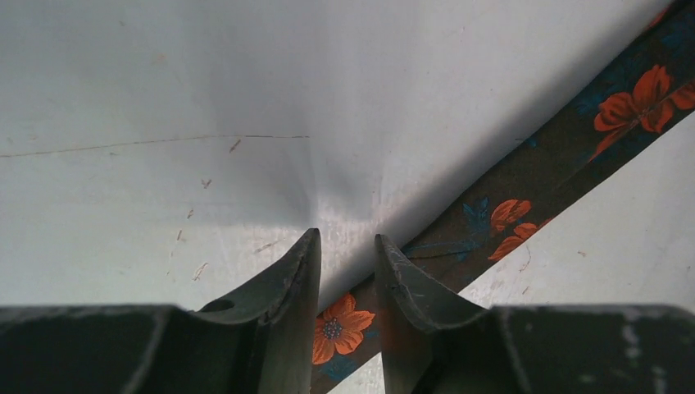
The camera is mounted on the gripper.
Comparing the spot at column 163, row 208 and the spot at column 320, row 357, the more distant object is the spot at column 320, row 357.
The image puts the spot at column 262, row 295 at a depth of 8.0cm.
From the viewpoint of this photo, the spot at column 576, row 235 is 19.0cm away.
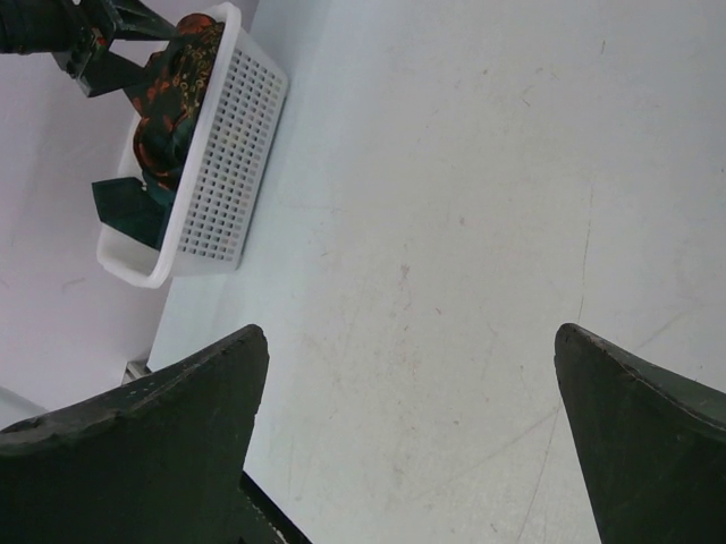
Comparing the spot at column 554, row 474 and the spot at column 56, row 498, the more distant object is the spot at column 554, row 474.
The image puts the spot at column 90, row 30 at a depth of 51.6cm.
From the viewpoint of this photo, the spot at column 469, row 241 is 39.3cm away.
